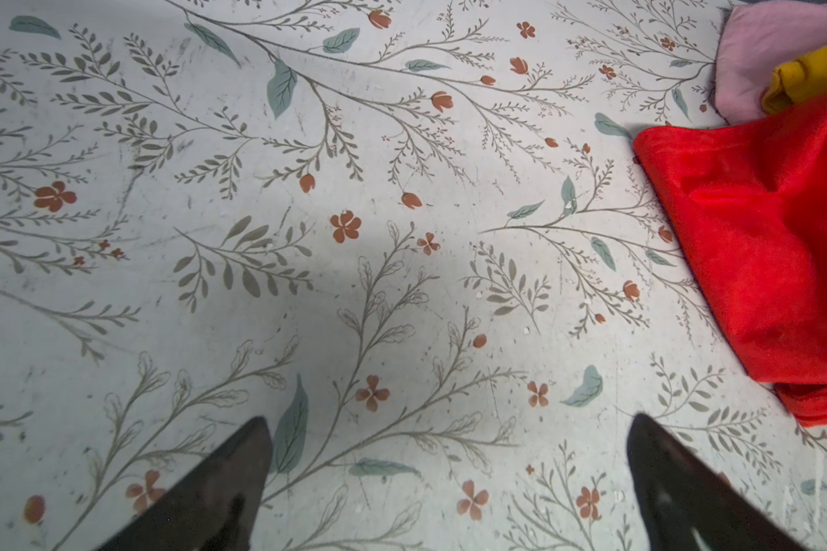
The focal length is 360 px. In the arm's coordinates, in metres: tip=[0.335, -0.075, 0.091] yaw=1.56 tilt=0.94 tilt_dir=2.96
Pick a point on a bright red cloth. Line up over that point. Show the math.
Bright red cloth: pixel (812, 201)
Spot straight below the gripper: (404, 429)
Offset right in the image ≈ 0.257 m
Offset up in the image ≈ 0.123 m
Image right, in the arm's axes = (cos(yaw), sin(yaw)) = (cos(1.56), sin(1.56)) = (0.011, 1.000)
Image up, in the arm's axes = (-sin(yaw), cos(yaw)) = (-1.000, 0.011)
Move = offset right × image right + offset up × image up = 0.257 × (0.011, 1.000) + 0.123 × (-1.000, 0.011) = (-0.120, 0.258) m
Target = tip + move = (0.335, -0.075) + (-0.120, 0.258) = (0.215, 0.183) m
Length of the move = √((-0.120)² + 0.258²) = 0.285 m
Already lined up (within 0.02 m)? 0.285 ≥ 0.02, so no
